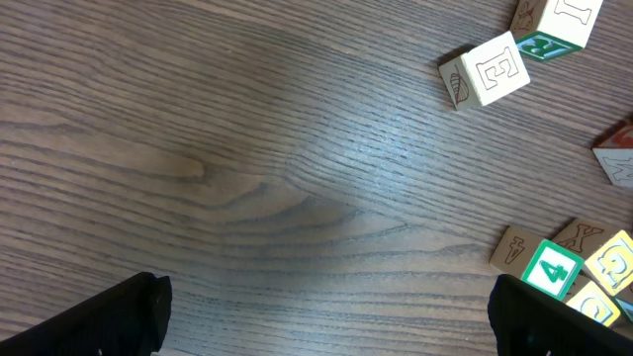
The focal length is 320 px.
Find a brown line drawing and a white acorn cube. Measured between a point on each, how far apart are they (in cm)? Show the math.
Brown line drawing: pixel (517, 247), depth: about 19.7 cm
White acorn cube: pixel (485, 74), depth: about 17.2 cm
Gap across the image: about 10.4 cm
Depth gap = 19.7 - 17.2 = 2.5 cm
Straight-line distance = sqrt(gap across the image^2 + depth gap^2) = sqrt(10.4^2 + 2.5^2) = 10.7 cm
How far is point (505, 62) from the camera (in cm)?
17.2
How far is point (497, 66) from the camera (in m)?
0.172
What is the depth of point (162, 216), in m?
0.197
